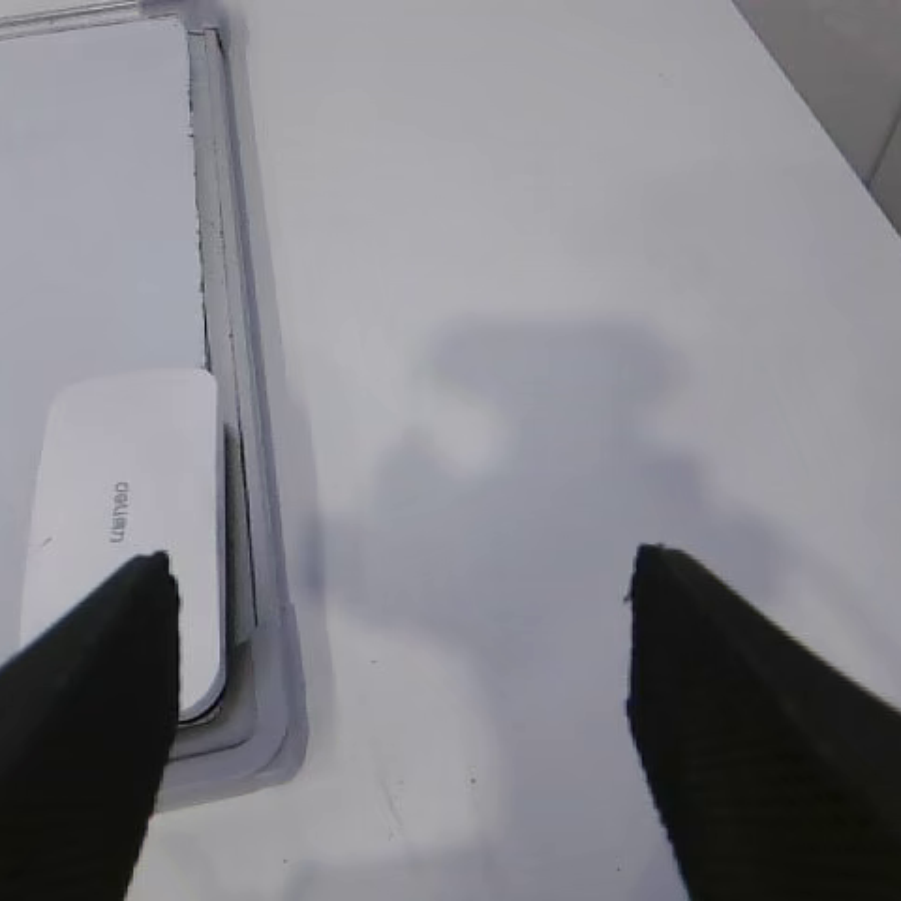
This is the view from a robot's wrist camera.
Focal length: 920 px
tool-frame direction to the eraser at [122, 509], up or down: Down
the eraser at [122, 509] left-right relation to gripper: Left
